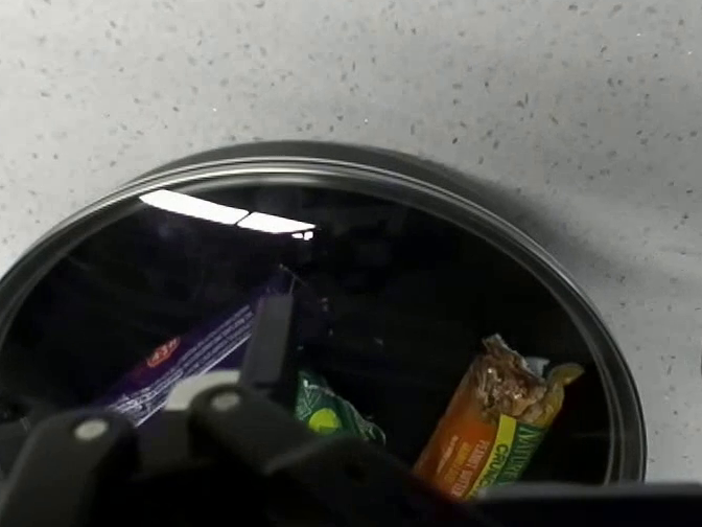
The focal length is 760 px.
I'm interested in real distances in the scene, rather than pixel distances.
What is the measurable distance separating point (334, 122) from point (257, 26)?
0.048 meters

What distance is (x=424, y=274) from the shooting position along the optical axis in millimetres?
322

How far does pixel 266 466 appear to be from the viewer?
9.7 cm

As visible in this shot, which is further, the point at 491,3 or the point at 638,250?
the point at 638,250

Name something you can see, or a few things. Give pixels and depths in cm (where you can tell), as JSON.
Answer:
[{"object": "green bar", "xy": [330, 406]}, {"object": "orange wrapped bar", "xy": [484, 433], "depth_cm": 33.5}, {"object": "purple bar", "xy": [196, 364]}]

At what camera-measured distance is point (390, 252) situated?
318 mm

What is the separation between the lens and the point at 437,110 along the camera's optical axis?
0.303 meters

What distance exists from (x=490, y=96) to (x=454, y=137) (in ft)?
0.071

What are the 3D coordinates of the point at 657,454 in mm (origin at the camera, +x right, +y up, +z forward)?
(154, -95, 384)

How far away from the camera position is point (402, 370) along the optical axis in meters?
0.345

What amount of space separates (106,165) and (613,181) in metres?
0.212

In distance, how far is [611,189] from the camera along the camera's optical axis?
317mm

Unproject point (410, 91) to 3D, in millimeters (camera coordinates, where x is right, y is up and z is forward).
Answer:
(24, 68, 301)

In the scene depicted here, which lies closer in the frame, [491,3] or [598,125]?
[491,3]

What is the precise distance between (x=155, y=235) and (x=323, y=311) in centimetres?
7.8

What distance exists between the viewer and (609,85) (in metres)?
0.296

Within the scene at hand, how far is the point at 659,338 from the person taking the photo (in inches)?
13.83

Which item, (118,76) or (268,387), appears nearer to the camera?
(268,387)
